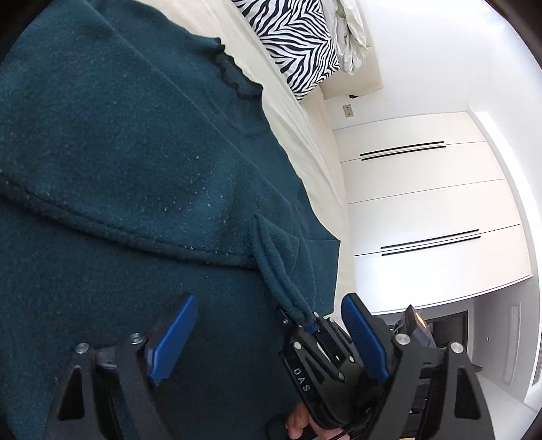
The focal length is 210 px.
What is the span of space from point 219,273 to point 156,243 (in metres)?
0.059

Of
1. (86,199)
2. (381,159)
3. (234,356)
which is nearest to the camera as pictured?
(86,199)

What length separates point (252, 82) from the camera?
236mm

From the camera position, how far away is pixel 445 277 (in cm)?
125.6

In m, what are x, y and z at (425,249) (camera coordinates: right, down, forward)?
(1.286, 0.219, 1.416)

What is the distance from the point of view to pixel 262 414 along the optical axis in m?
0.147

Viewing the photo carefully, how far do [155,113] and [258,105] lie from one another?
0.170 m

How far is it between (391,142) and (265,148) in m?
2.175

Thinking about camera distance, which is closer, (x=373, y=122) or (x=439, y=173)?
(x=439, y=173)

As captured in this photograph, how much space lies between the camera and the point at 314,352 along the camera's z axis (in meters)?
0.129

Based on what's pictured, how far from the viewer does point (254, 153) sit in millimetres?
239

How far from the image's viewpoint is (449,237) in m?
1.329

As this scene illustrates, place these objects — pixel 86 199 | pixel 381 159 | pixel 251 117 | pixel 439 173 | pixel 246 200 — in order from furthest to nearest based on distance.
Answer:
pixel 381 159
pixel 439 173
pixel 251 117
pixel 246 200
pixel 86 199

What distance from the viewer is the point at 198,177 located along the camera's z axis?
146mm

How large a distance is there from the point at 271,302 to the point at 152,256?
0.456ft

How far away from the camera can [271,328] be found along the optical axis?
197 millimetres

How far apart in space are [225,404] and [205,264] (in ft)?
0.367

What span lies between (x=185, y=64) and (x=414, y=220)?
1.917 meters

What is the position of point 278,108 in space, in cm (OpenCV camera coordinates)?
(1.6, -22.4, 38.6)

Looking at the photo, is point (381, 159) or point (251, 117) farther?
point (381, 159)

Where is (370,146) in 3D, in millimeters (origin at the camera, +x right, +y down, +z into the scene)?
(1048, -793, 1982)

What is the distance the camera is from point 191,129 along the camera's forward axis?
14.4 centimetres
